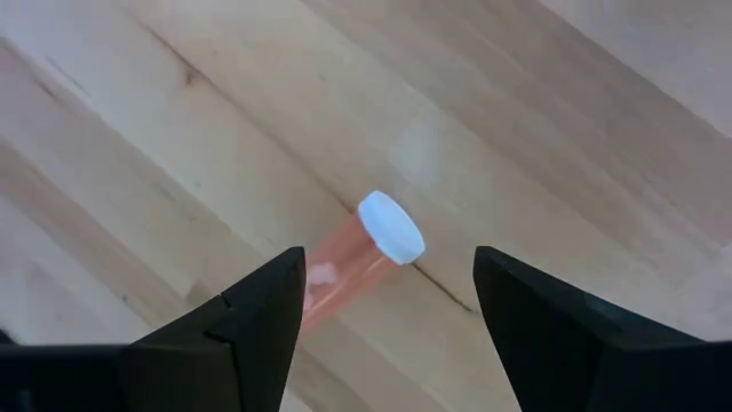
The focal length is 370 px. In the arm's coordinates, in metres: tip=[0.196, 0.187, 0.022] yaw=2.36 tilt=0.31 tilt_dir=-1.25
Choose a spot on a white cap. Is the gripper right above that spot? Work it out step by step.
White cap: pixel (390, 227)
Where the gripper would land: (410, 244)
Offset right in the image ≈ -0.007 m
Offset up in the image ≈ 0.006 m
Image right, in the arm's axes = (cos(yaw), sin(yaw)) = (cos(2.36), sin(2.36)) = (-0.710, 0.704)
Image up, in the arm's axes = (-sin(yaw), cos(yaw)) = (-0.704, -0.710)
Move = offset right · image right + offset up · image up = -0.007 · (-0.710, 0.704) + 0.006 · (-0.704, -0.710) = (0.001, -0.009) m
New position = tip + move = (0.196, 0.187) + (0.001, -0.009) = (0.197, 0.178) m
Length of the move = √(0.001² + (-0.009)²) = 0.009 m
Lined up (within 0.02 m)? 0.009 < 0.02, so yes
